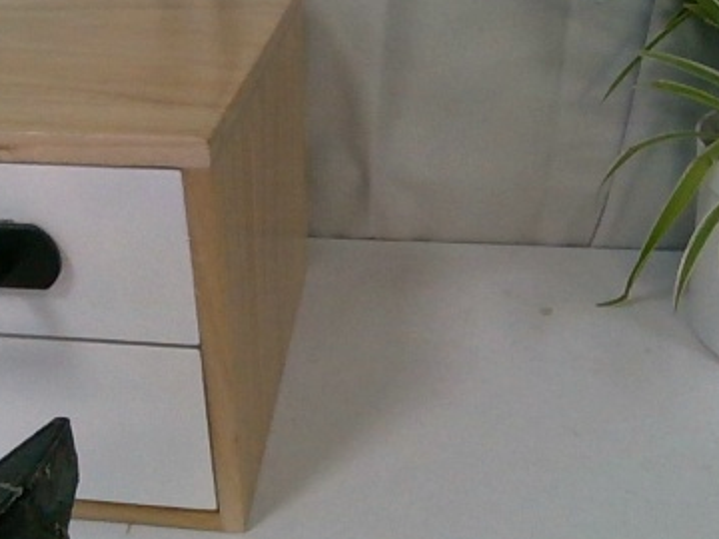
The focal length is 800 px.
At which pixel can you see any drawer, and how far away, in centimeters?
<114, 240>, 30 cm
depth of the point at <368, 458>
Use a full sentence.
The point at <368, 458> has a depth from the camera of 44 cm.
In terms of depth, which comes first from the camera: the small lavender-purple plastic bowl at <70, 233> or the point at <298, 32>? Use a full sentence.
The camera can't see the small lavender-purple plastic bowl from here.
